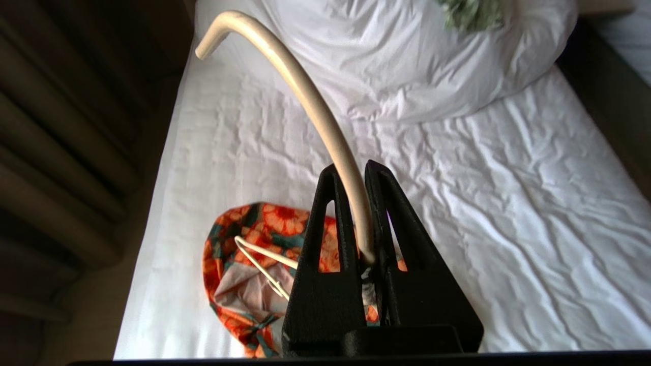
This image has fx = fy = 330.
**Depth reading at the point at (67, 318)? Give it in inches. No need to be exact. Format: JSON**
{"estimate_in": 53}

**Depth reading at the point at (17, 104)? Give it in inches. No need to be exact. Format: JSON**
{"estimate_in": 45}

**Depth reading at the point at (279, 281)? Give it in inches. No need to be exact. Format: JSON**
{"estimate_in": 27}

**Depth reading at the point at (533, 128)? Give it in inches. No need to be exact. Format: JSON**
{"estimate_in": 34}

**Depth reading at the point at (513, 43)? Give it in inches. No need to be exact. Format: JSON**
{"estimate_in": 33}

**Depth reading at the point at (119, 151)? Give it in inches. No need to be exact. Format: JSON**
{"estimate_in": 61}

